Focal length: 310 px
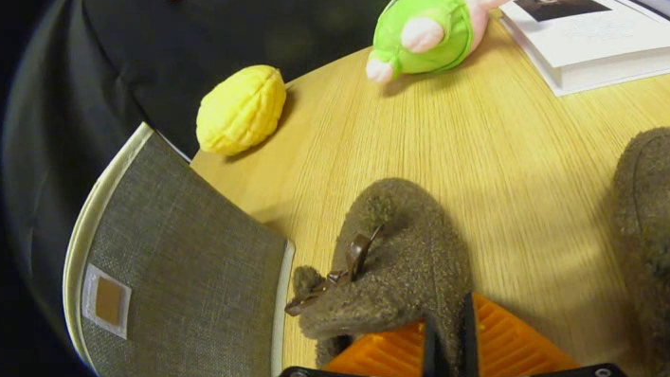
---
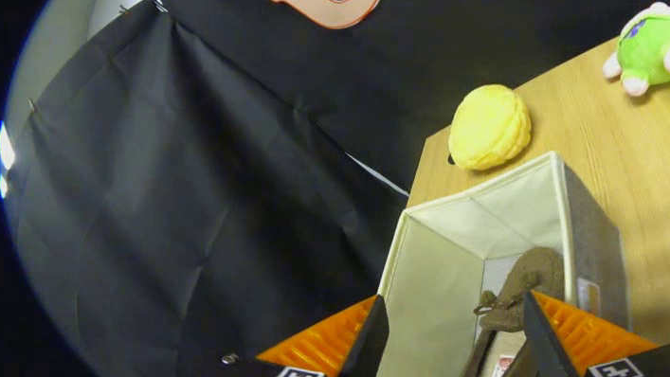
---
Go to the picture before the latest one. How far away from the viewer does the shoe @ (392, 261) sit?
around 14 cm

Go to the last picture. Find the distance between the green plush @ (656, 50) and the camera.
around 18 cm

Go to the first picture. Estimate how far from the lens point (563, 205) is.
around 16 cm

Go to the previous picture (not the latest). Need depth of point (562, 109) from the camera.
around 21 cm

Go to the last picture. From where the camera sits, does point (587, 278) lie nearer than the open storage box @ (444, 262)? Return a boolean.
true

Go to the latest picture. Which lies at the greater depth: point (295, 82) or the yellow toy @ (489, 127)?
point (295, 82)

